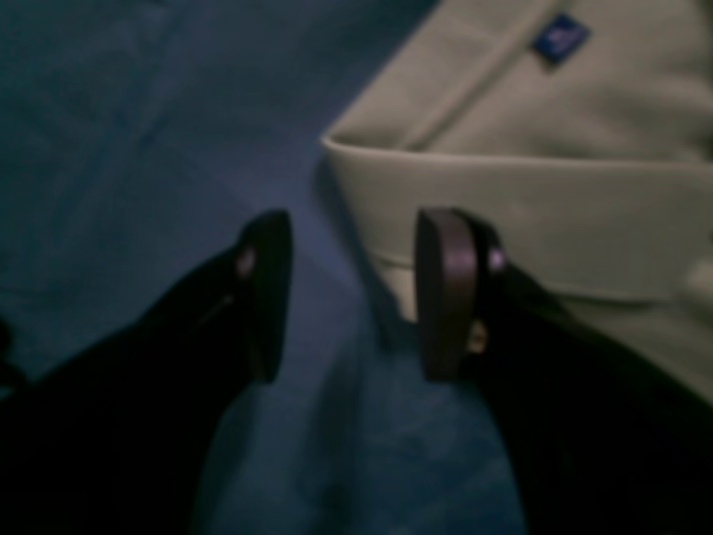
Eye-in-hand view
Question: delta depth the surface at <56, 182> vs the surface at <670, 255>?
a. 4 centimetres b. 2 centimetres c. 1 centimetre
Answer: a. 4 centimetres

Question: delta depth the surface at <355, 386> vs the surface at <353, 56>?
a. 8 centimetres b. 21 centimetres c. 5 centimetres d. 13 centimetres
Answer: c. 5 centimetres

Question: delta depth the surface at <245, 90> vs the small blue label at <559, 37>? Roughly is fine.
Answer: 3 centimetres.

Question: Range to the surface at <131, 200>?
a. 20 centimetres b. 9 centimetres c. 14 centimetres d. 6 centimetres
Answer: a. 20 centimetres

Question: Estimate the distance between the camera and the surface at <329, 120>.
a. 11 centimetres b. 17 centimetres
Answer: b. 17 centimetres

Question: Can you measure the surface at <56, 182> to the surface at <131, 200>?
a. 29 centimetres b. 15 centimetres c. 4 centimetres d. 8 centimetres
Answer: c. 4 centimetres

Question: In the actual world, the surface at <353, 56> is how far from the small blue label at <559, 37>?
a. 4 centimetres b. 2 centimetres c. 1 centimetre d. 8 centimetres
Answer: d. 8 centimetres

